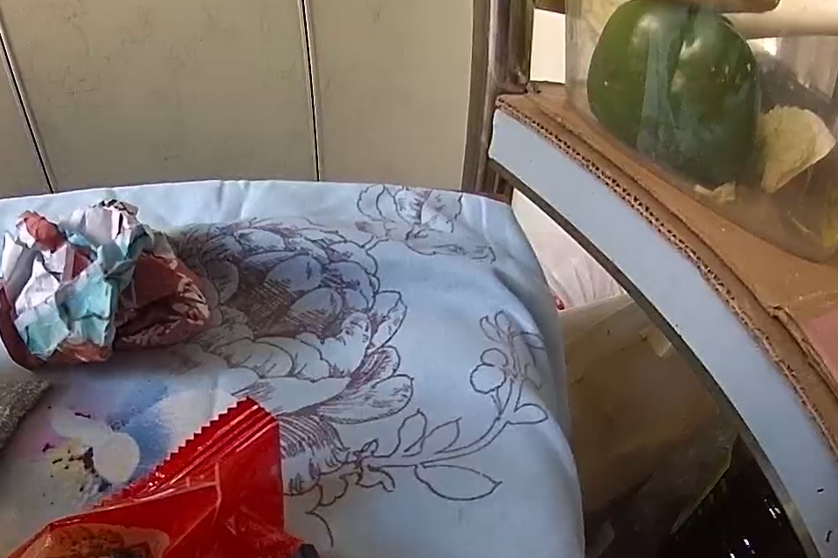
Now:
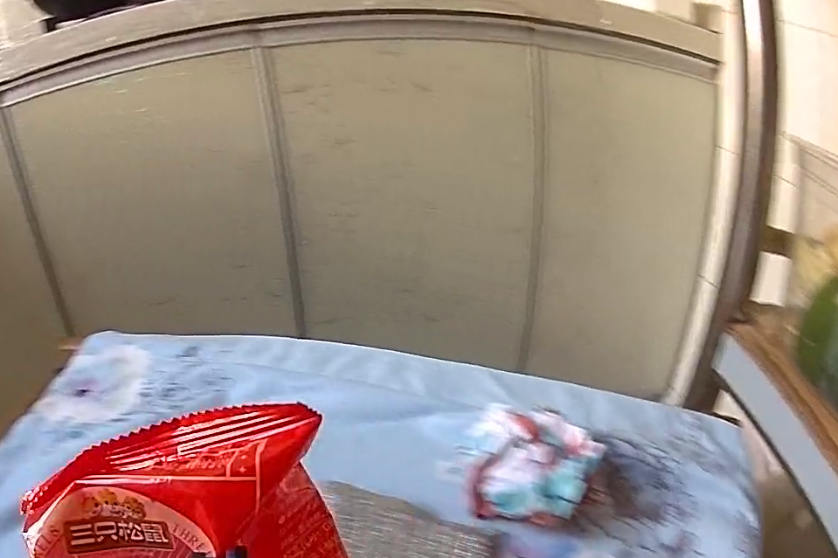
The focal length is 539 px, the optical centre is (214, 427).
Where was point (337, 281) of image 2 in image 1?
[91, 163]
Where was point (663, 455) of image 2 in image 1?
[337, 239]
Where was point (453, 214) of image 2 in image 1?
[208, 69]
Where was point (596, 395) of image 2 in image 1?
[253, 187]
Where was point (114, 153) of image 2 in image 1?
out of view
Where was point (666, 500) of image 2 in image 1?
[346, 304]
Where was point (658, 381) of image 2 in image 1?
hidden
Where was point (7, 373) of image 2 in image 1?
out of view
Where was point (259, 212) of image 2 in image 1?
out of view
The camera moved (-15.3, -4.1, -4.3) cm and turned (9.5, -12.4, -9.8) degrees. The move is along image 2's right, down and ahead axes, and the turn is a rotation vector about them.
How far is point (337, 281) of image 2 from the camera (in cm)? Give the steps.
Same point in image 1: (91, 163)
Lens distortion: too large to triangulate
Depth ≈ 79.6 cm
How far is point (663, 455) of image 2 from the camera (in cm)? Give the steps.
Same point in image 1: (337, 239)
Lens distortion: too large to triangulate
Depth ≈ 21.7 cm
